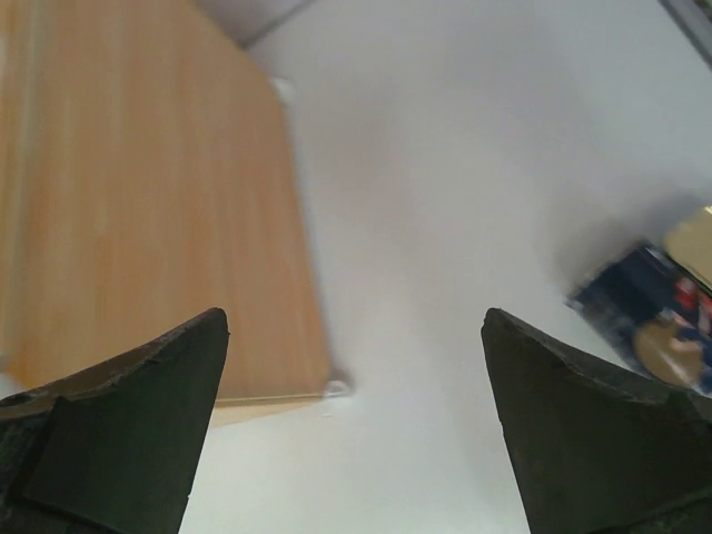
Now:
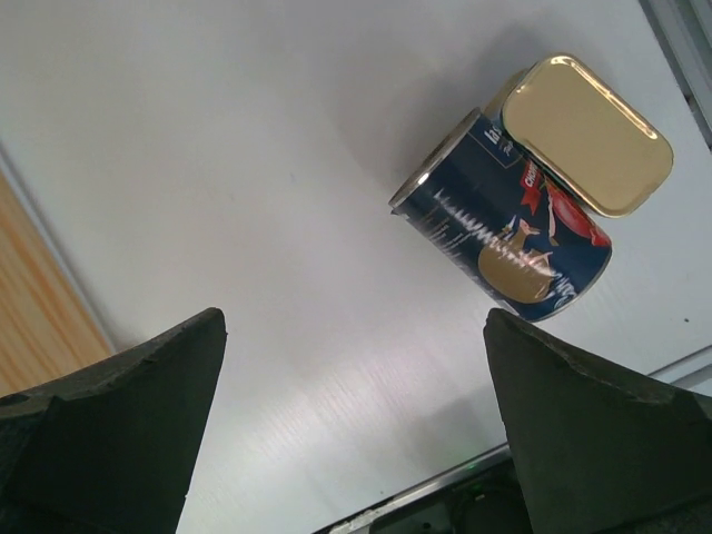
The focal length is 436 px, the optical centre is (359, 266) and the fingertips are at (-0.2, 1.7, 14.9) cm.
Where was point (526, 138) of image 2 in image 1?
[687, 263]
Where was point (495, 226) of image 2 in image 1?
[649, 314]
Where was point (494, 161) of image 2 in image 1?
[653, 269]
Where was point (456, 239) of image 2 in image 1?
[615, 323]
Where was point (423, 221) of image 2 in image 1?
[590, 308]
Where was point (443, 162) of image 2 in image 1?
[611, 264]
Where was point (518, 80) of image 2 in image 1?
[680, 221]
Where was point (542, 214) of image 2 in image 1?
[694, 312]
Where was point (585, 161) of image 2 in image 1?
out of view
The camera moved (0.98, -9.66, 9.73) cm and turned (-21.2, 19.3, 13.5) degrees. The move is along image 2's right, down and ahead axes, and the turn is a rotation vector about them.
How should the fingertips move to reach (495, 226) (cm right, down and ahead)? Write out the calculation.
Match in image 1: (649, 314)
Lens distortion: small
Without the rotation = (649, 314) rotated by (21.2, -19.3, -13.5) degrees = (464, 107)
Parallax in y = 107 − 226 = -119 px
Pixels from centre = 107 − 266 = -159 px
Depth = (focal length × move down − pixels from centre × move ahead) / parallax = (436 × (-9.66) − (-159) × 9.73) / (-119) = (-4211.76 − (-1547.07)) / (-119) = -2664.69 / (-119) = 22.4 cm
Right of the camera = (x − centre x) × depth / focal length = (495 − 359) × 22.4 / 436 = 7.0 cm
Down from the camera = (y − centre y) × depth / focal length = (226 − 266) × 22.4 / 436 = -2.1 cm
Offset = (right, down, depth) − fingertips = (7.0, -2.1, 22.4) − (-0.2, 1.7, 14.9) = (7.2, -3.8, 7.5) cm
Is that point where the fingertips would close? no
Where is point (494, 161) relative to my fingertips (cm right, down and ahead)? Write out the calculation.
Match in image 1: (653, 269)
Lens distortion: small
Without the rotation = (653, 269) rotated by (21.2, -19.3, -13.5) degrees = (464, 62)
Parallax in y = 62 − 161 = -99 px
Pixels from centre = 62 − 266 = -204 px
Depth = (focal length × move down − pixels from centre × move ahead) / parallax = (436 × (-9.66) − (-204) × 9.73) / (-99) = (-4211.76 − (-1984.92)) / (-99) = -2226.84 / (-99) = 22.5 cm
Right of the camera = (x − centre x) × depth / focal length = (494 − 359) × 22.5 / 436 = 7.0 cm
Down from the camera = (y − centre y) × depth / focal length = (161 − 266) × 22.5 / 436 = -5.4 cm
Offset = (right, down, depth) − fingertips = (7.0, -5.4, 22.5) − (-0.2, 1.7, 14.9) = (7.2, -7.1, 7.6) cm
Is that point where the fingertips would close? no
